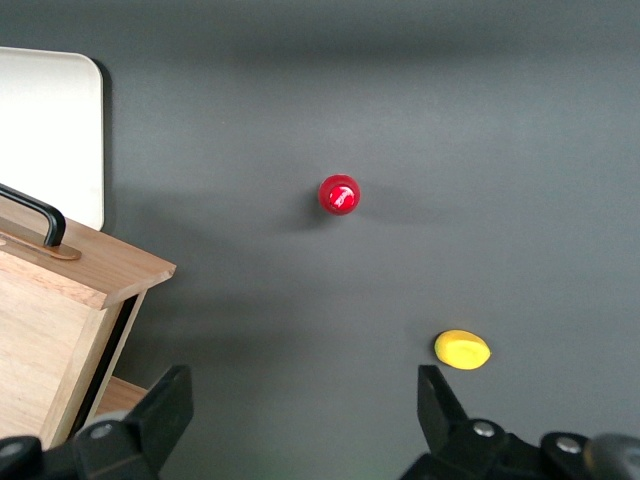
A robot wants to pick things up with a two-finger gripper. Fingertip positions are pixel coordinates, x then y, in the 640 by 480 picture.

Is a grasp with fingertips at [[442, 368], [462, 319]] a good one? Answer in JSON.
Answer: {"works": true}

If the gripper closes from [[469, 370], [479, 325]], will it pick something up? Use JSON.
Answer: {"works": true}

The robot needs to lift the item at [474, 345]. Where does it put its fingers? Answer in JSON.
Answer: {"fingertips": [[449, 371], [467, 320]]}

